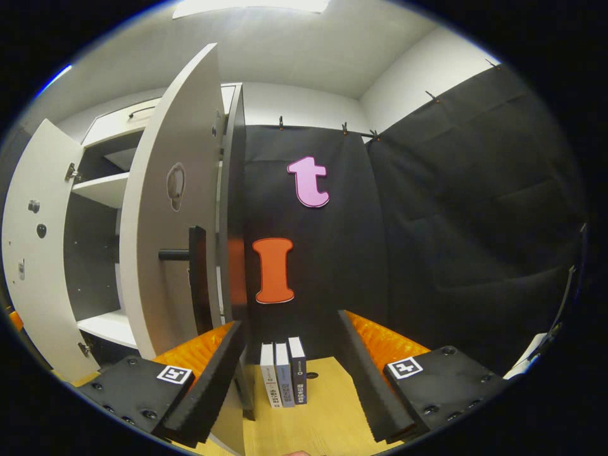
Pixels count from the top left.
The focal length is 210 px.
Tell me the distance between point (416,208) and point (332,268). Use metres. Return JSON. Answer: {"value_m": 0.522}
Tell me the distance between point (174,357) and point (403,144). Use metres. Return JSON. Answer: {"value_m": 1.208}
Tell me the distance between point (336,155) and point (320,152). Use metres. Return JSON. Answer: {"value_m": 0.096}
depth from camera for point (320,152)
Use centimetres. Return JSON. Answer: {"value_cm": 104.4}
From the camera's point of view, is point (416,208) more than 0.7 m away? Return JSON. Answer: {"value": true}
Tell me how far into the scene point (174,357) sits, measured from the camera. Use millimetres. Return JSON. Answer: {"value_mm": 72}
